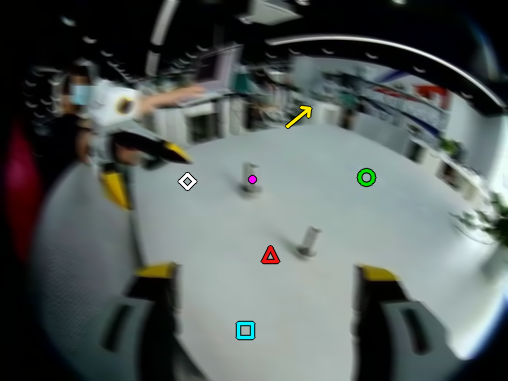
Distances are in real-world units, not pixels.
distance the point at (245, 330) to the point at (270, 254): 11.5 centimetres
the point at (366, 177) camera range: 44.0 centimetres
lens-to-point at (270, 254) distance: 22.9 centimetres
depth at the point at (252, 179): 31.4 centimetres
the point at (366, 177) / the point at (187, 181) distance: 49.9 centimetres
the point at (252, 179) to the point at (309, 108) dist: 297.9 centimetres
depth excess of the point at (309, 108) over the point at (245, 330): 256.2 centimetres
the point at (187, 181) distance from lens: 37.0 centimetres
